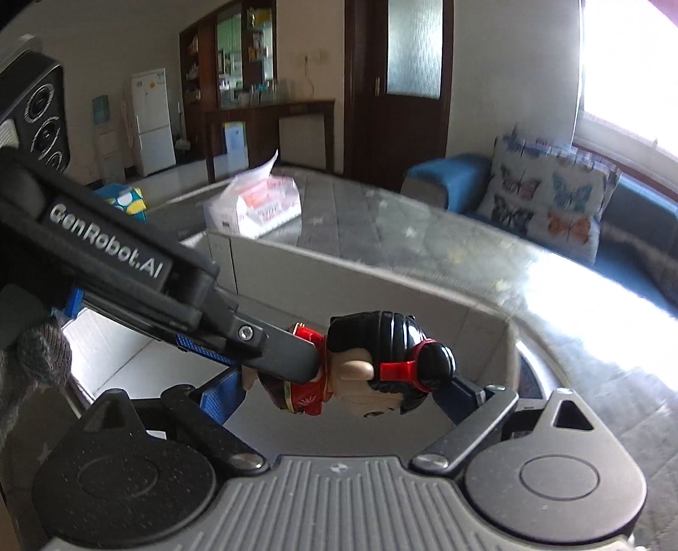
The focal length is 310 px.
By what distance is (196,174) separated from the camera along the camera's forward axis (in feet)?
10.267

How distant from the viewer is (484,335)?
0.203m

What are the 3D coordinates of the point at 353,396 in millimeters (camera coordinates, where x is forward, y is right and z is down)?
(124, 6, 43)

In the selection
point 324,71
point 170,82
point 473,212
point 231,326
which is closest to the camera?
point 231,326

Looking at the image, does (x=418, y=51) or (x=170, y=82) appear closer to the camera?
(x=418, y=51)

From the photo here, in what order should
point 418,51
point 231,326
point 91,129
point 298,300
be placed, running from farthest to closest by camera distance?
point 91,129, point 418,51, point 298,300, point 231,326

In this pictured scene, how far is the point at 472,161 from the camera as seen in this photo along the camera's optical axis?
134.4cm

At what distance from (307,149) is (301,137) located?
135mm

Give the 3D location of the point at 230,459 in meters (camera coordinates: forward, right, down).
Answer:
(0.056, -0.022, 0.035)

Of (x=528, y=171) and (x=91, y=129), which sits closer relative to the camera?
(x=528, y=171)

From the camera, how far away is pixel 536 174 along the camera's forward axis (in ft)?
3.735

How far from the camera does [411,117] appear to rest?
194.7cm

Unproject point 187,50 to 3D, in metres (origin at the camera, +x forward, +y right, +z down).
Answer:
(2.947, -2.038, -3.284)

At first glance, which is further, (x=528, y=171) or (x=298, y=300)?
(x=528, y=171)

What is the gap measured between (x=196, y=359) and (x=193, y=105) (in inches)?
177.23

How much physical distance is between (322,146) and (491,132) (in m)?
1.385

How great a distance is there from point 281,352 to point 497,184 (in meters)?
1.483

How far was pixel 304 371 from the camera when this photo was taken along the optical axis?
12.2cm

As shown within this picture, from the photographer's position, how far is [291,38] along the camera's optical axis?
2016mm

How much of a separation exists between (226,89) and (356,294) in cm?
452.4

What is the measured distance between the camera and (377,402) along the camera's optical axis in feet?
0.410

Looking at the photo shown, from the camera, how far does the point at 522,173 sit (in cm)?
118.0

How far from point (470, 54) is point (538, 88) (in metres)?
0.440
